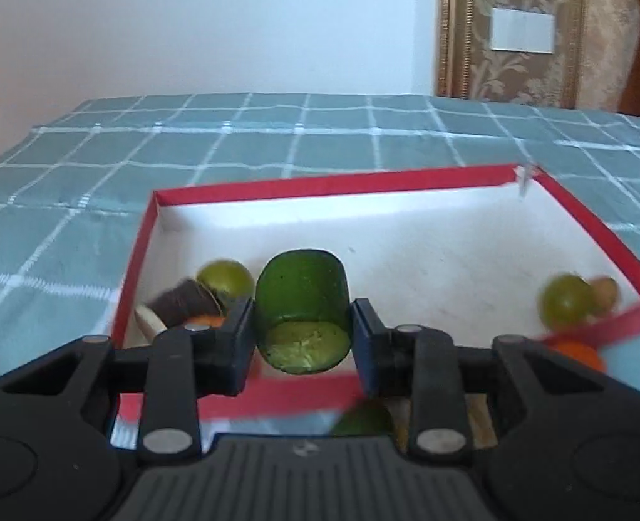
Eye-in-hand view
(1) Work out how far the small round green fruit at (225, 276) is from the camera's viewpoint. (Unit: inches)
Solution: 9.8 inches
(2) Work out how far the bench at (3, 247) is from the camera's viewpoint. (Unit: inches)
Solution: 12.3 inches
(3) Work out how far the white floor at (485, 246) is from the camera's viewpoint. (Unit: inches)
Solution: 12.9 inches
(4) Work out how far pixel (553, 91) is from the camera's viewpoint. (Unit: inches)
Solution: 36.1 inches
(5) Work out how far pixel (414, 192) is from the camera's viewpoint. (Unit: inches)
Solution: 14.2 inches
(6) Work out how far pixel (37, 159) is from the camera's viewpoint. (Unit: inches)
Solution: 18.1 inches
